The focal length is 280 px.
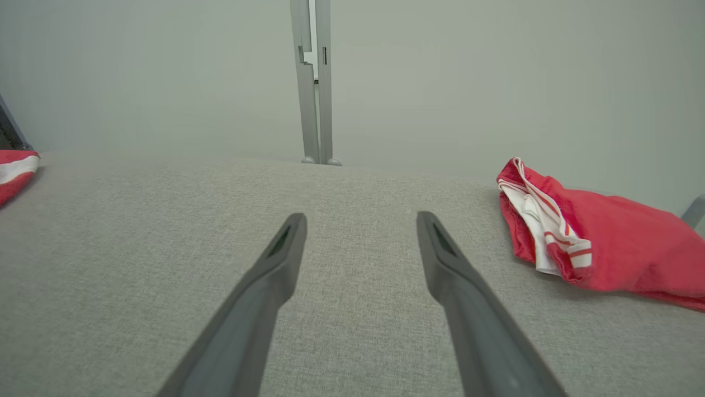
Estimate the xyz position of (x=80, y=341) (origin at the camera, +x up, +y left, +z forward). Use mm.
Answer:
(-96, 183, 175)

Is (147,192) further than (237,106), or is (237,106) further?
(237,106)

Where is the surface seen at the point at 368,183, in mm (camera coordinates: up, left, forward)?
(20, -21, 363)

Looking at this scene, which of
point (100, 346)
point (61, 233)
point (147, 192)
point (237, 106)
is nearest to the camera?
point (100, 346)

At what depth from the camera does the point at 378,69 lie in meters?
0.605

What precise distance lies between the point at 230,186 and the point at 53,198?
211 millimetres

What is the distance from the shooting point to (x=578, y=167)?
65.5 cm

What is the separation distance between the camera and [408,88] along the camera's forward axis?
61.7cm

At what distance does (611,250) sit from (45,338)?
0.428 meters

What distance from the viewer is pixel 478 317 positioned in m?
0.066

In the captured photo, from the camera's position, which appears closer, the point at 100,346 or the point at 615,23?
the point at 100,346

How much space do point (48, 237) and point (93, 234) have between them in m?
0.047

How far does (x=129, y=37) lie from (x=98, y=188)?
0.531 meters

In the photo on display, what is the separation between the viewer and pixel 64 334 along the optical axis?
0.179m

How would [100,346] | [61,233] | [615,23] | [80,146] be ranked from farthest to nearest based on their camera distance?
1. [80,146]
2. [615,23]
3. [61,233]
4. [100,346]

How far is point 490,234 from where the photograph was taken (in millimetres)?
278

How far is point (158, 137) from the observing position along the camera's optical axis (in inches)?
30.59

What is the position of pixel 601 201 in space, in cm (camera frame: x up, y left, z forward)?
(-0.3, -25.6, 27.9)

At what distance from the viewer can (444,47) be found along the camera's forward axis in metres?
0.563

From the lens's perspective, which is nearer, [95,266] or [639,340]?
[639,340]

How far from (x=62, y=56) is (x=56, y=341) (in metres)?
0.899

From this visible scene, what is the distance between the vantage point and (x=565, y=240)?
8.38 inches

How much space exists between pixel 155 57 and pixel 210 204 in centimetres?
59.3
